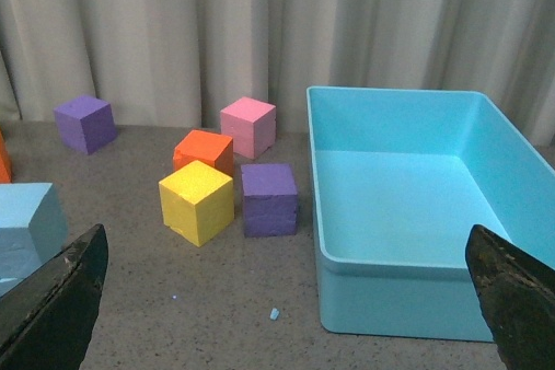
Counting only the direction the gripper points, the block near (x=196, y=196) is ahead of the jaw tips by two hundred ninety-three millimetres.
The side of the gripper that the block near (x=196, y=196) is on is the left.
